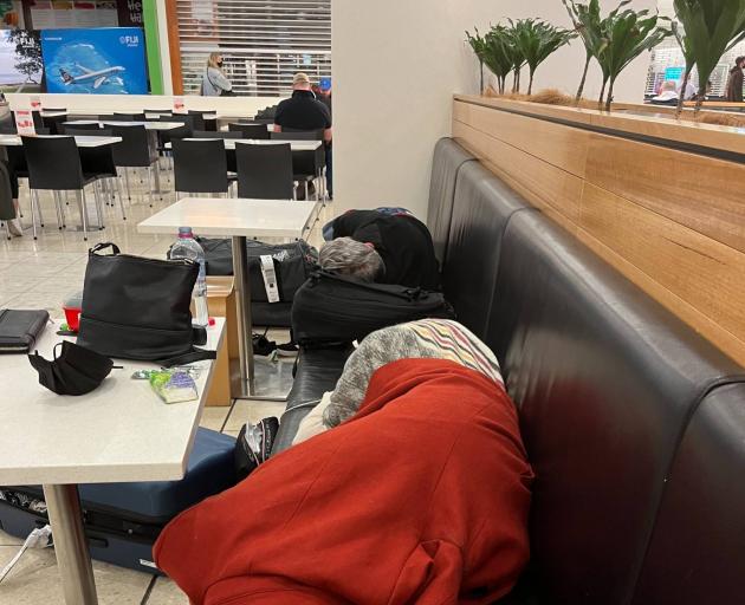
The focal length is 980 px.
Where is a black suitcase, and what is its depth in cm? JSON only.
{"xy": [357, 308], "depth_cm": 317.5}
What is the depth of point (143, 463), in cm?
219.0
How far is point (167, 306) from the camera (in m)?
2.577
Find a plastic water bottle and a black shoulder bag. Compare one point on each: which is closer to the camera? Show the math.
Plastic water bottle: pixel (195, 255), depth ≈ 349.9 cm
Black shoulder bag: pixel (140, 308), depth ≈ 257.2 cm
Depths: 257.2 < 349.9
Closer: black shoulder bag
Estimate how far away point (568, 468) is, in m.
2.112
